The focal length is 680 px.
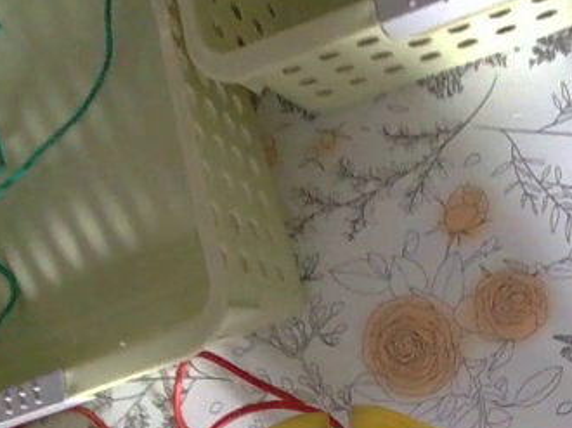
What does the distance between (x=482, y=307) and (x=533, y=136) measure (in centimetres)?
6.8

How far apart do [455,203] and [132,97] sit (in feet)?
0.554

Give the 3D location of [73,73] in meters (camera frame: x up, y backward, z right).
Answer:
(0.073, -0.357, -0.110)

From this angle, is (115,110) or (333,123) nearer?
(333,123)

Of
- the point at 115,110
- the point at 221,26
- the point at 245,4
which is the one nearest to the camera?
the point at 221,26

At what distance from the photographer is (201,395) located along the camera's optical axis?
29.6 centimetres

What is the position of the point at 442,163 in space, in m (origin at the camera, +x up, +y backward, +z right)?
(0.020, -0.266, 0.063)

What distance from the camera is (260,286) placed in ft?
0.772

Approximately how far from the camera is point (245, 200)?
249 mm

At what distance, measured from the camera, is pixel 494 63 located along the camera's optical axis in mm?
262

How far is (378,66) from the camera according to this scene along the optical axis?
25.1cm

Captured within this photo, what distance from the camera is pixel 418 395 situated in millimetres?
255

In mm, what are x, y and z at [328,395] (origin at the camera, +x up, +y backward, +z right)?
(-72, -271, 17)

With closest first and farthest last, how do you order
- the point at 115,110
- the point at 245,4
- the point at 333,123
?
1. the point at 245,4
2. the point at 333,123
3. the point at 115,110

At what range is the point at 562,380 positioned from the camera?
0.234 m

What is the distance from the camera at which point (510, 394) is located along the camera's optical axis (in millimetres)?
241

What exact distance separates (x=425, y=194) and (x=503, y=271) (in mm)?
43

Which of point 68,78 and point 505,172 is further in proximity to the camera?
point 68,78

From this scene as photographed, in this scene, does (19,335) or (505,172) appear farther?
(19,335)

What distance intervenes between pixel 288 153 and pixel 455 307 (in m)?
0.098

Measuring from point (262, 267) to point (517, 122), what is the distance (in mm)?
112

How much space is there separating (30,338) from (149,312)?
2.78 inches

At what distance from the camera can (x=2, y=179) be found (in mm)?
367
